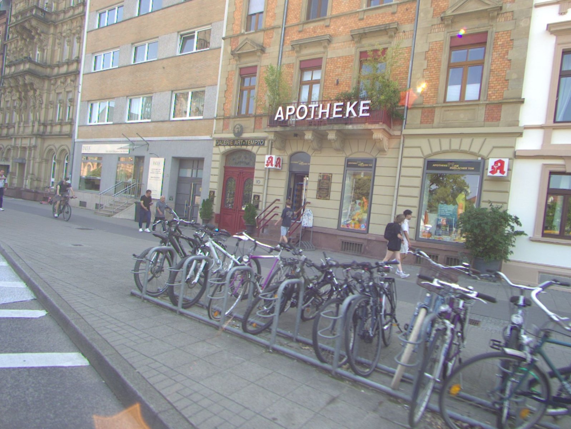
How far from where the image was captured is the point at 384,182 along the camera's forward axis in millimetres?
12773

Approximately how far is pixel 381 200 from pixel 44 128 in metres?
27.1

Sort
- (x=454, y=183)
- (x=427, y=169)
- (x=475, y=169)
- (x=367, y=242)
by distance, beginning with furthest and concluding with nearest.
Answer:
(x=454, y=183) > (x=367, y=242) > (x=427, y=169) > (x=475, y=169)

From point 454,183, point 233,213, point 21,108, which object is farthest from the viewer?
point 21,108

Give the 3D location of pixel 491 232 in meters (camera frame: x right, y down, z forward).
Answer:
(6.05, 0.51, 9.98)

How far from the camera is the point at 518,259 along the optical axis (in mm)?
10348

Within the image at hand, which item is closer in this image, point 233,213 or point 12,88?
point 233,213

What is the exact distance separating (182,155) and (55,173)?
13.6 m

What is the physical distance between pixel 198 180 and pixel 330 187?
8.22m

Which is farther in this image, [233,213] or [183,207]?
[183,207]

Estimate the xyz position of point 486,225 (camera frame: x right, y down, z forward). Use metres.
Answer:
(5.66, 0.29, 9.61)

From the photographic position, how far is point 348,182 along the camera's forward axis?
45.7ft

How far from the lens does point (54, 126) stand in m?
27.3

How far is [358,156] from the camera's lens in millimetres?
13455

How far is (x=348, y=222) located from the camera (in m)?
14.0

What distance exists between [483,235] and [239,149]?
11037 mm

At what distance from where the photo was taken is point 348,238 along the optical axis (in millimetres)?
13438

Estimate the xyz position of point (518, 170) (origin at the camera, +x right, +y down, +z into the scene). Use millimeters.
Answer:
(7144, -1301, 10487)

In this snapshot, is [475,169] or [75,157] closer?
[475,169]

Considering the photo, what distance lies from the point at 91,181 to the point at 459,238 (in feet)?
78.7

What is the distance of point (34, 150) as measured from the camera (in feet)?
91.3

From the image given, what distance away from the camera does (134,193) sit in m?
20.5

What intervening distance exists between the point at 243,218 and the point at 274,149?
3.19 m
